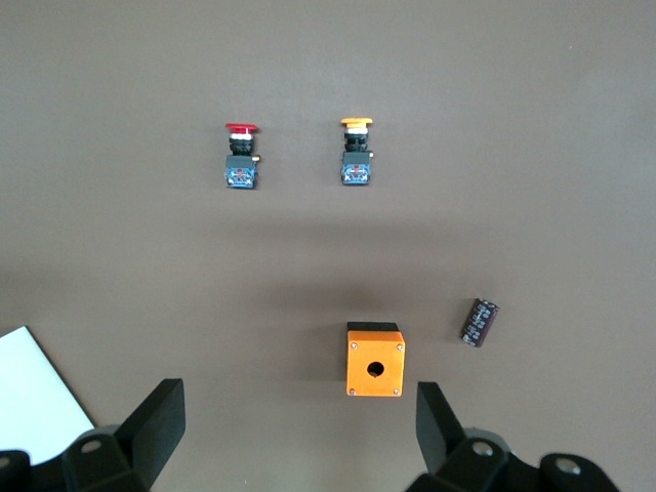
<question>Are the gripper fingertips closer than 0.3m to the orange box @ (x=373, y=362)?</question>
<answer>Nope</answer>
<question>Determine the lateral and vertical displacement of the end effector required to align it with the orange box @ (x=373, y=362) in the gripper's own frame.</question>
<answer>Right: 0.071m / down: 0.132m</answer>
